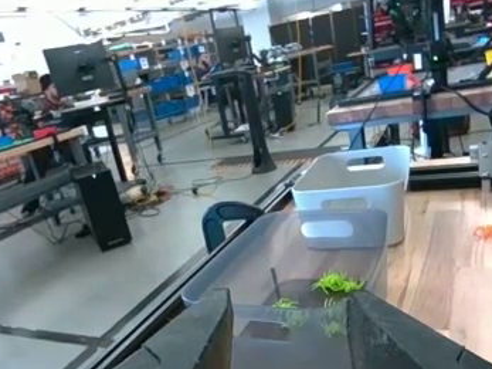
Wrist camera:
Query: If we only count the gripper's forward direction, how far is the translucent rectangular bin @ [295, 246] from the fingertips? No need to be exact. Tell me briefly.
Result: The translucent rectangular bin @ [295, 246] is 40 cm ahead.
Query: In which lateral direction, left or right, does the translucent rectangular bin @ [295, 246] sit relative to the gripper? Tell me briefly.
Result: Looks like right.
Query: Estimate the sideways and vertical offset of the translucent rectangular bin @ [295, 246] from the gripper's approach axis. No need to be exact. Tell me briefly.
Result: It's 4 cm right and 14 cm down.
